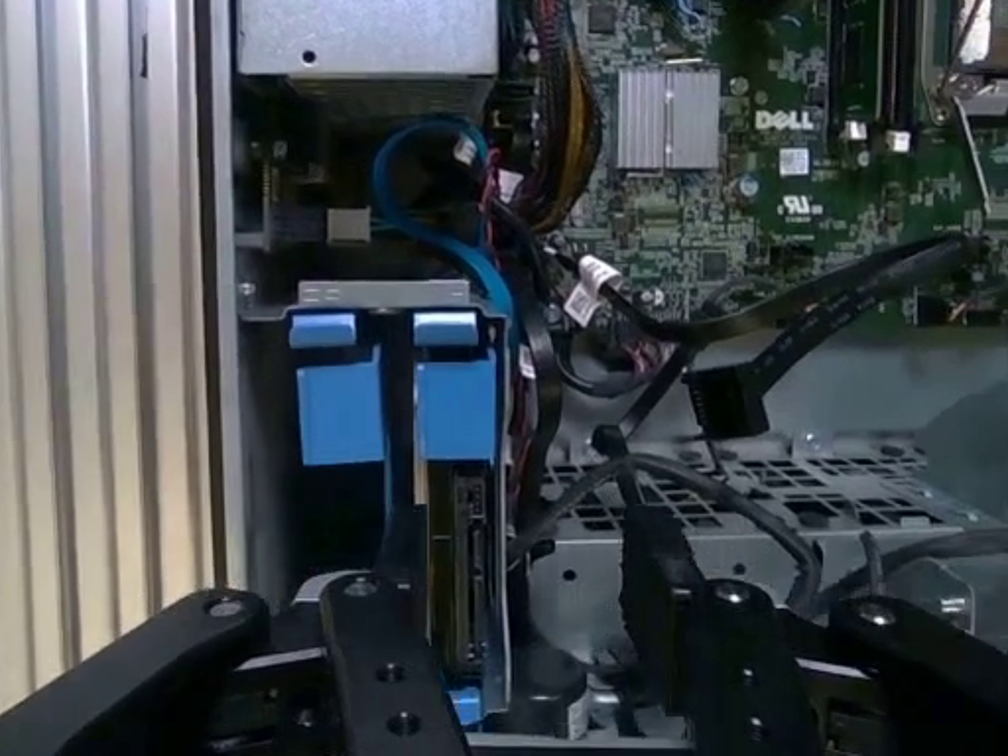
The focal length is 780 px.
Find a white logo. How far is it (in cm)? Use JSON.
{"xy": [768, 121], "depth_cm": 33.7}
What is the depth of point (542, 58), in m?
0.259
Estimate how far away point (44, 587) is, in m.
0.355
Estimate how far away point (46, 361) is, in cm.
34.7
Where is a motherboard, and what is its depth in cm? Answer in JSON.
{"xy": [839, 65], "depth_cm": 32.9}
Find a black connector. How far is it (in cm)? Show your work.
Pixel: (725, 392)
Edges: (721, 366), (733, 436)
Apparent size = sqrt((733 - 721)**2 + (436 - 366)**2) = 71 px
Actual size ~ 1.4 cm
Depth = focal length * actual size / apparent size = 780 * 1.4 / 71 = 15.4 cm
